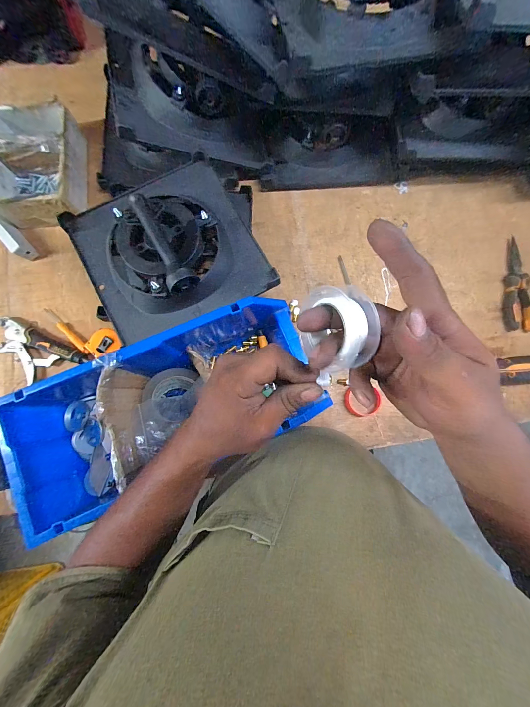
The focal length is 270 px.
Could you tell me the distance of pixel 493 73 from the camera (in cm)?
45.7

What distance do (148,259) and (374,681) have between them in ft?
1.709

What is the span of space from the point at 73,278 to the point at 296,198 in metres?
0.519

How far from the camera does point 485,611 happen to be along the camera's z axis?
0.151 m

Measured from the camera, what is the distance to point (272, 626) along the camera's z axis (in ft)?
0.504

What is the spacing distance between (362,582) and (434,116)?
746 mm

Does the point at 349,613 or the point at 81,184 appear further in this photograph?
the point at 81,184

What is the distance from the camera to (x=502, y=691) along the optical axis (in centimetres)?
12.2

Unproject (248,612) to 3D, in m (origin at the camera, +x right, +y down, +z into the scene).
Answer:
(-0.009, 0.155, 0.161)

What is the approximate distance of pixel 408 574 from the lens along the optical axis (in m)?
0.175

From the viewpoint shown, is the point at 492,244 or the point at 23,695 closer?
the point at 23,695

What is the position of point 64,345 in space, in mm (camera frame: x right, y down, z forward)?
(-397, -13, 561)

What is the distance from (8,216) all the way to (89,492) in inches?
21.74

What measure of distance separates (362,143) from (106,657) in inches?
31.70

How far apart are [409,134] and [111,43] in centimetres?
56.2

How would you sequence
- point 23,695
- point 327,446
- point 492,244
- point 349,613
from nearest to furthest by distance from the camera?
point 349,613 → point 23,695 → point 327,446 → point 492,244

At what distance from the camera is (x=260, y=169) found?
607 mm

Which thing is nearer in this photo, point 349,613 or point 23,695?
point 349,613

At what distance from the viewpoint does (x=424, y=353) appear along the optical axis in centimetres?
14.9

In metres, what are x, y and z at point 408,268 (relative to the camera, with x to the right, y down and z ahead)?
(0.088, -0.052, 0.167)

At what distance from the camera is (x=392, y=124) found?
547mm

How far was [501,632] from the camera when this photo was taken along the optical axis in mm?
141

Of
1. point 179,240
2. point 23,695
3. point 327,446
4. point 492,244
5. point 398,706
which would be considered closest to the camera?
point 398,706
